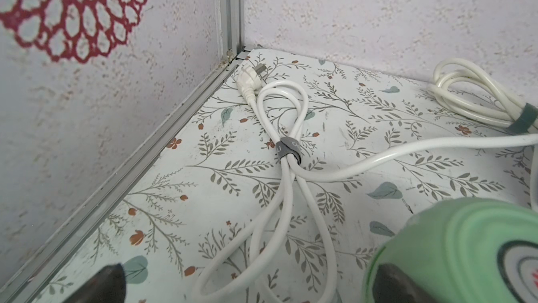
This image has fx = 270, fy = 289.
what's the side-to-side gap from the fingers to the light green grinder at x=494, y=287 Roughly 7.1 cm to the right.
